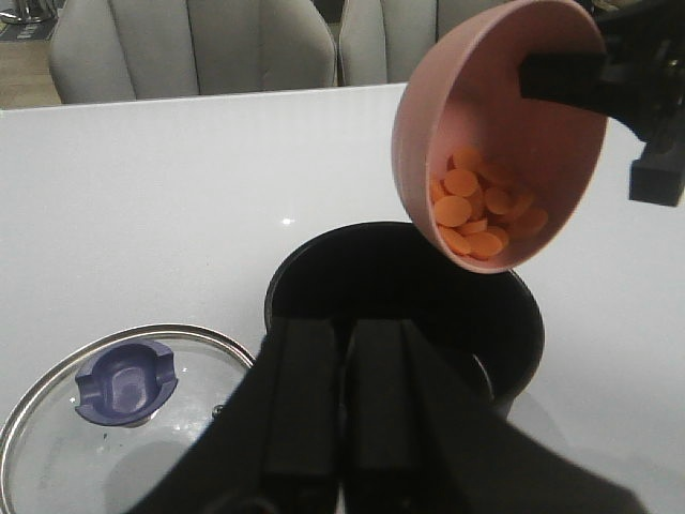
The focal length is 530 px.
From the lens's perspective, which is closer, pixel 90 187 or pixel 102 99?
pixel 90 187

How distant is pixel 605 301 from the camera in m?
0.465

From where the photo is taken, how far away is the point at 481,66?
28.9 cm

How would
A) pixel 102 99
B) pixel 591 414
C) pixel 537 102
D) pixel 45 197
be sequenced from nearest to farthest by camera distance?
pixel 537 102 < pixel 591 414 < pixel 45 197 < pixel 102 99

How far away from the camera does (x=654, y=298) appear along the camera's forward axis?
1.542 feet

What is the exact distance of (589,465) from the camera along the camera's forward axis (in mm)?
345

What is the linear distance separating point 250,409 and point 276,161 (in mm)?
577

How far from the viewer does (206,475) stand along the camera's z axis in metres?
0.069

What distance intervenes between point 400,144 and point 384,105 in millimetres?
545

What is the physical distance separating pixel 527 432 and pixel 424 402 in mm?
316

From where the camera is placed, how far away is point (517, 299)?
13.65 inches

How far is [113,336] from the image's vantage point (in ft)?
1.334

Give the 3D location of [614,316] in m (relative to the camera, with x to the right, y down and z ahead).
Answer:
(0.230, 0.069, 0.451)

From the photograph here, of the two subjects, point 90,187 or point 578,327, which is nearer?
point 578,327

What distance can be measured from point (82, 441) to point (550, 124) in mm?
355

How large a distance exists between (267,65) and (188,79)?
0.154m

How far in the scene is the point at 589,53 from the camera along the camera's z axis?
0.265 metres

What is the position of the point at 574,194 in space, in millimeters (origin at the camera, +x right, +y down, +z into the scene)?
(132, -23, 303)

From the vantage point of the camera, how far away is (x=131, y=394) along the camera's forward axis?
32.2 cm

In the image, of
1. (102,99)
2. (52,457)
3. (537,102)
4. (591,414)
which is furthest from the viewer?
(102,99)

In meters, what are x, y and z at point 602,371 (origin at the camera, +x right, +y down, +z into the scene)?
(0.196, 0.103, 0.404)

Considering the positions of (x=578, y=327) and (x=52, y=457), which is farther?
(x=578, y=327)

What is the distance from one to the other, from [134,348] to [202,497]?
0.987 ft
